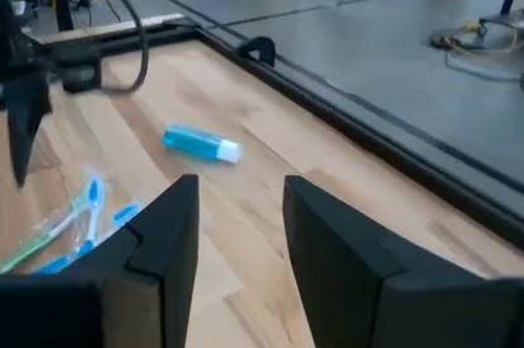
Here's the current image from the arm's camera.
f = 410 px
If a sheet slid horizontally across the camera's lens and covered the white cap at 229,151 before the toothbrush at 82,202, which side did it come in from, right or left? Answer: Right
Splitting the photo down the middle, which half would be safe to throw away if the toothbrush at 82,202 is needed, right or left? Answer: Right
